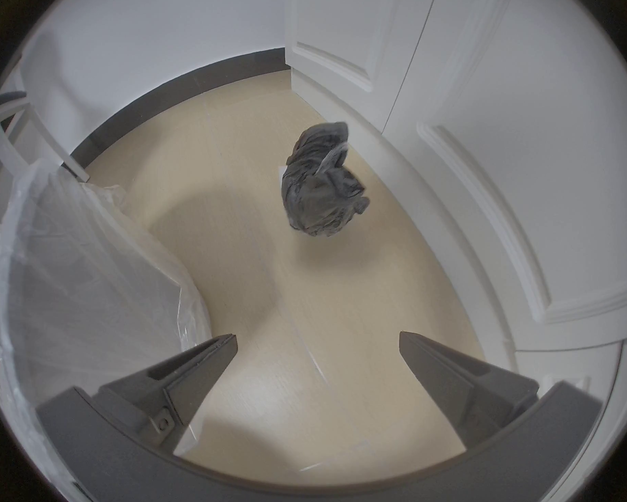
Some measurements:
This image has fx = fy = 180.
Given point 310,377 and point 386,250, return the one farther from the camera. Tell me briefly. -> For point 310,377 versus point 386,250, the deeper object is point 386,250.
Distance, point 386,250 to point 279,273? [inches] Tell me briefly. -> The straight-line distance between point 386,250 and point 279,273 is 6.9 inches.
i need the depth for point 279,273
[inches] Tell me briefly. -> The depth of point 279,273 is 10.0 inches.
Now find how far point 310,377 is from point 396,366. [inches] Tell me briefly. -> The Euclidean distance from point 396,366 to point 310,377 measures 5.0 inches.
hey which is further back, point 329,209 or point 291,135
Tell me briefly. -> Between point 291,135 and point 329,209, the one that lies farther from the camera is point 291,135.
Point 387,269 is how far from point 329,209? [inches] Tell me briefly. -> Taking depth into account, point 329,209 and point 387,269 are 7.1 inches apart.
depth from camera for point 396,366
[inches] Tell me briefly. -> Relative to the camera, point 396,366 sits at a depth of 8.7 inches.
